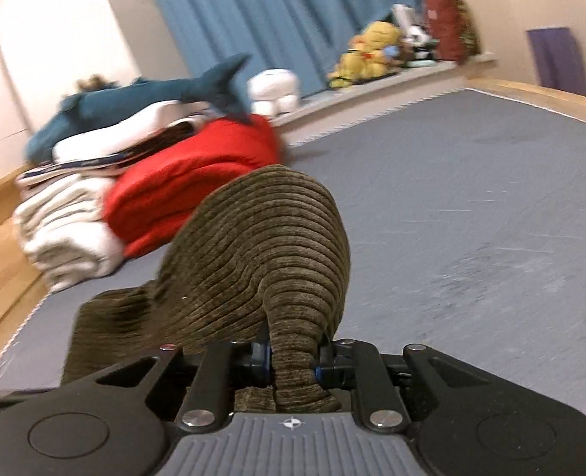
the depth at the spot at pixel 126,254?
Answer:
1.039m.
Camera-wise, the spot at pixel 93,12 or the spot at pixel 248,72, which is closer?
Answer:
The spot at pixel 93,12.
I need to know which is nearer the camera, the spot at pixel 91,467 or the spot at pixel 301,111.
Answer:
The spot at pixel 91,467.
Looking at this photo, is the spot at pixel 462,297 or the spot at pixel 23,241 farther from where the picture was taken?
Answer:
The spot at pixel 23,241.
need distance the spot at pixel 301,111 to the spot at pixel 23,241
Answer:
1.399m.
